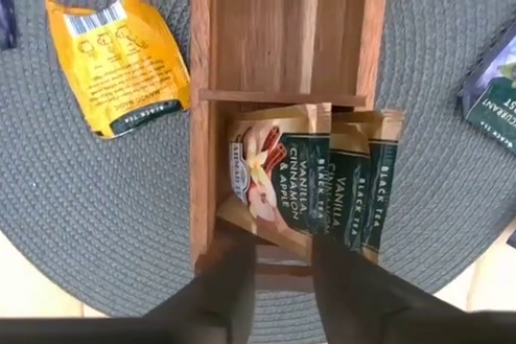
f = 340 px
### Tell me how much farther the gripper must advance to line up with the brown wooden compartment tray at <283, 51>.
98 mm.

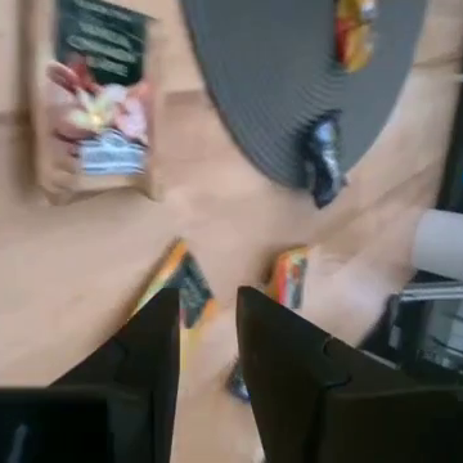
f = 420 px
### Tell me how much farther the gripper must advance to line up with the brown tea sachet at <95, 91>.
69 mm.

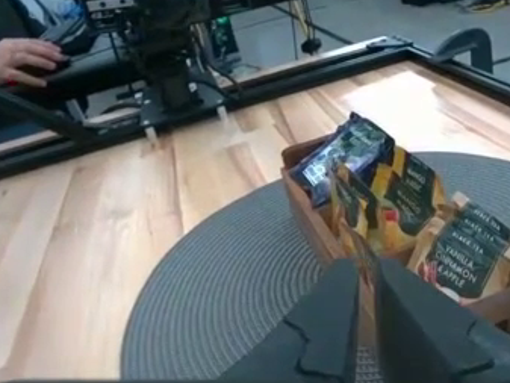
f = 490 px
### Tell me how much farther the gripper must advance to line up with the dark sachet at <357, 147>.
266 mm.

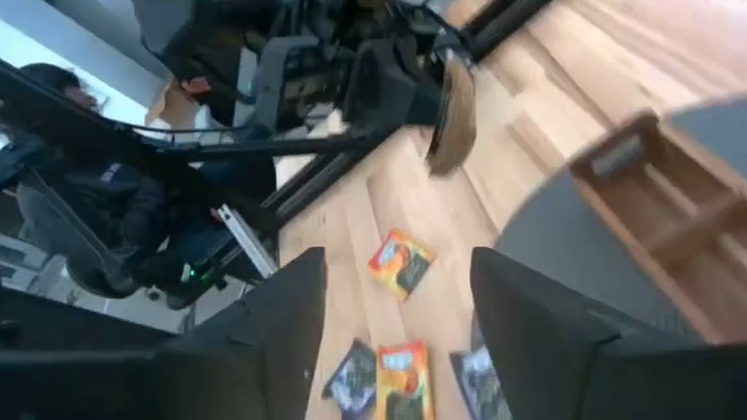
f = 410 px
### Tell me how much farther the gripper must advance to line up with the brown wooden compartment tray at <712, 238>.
158 mm.

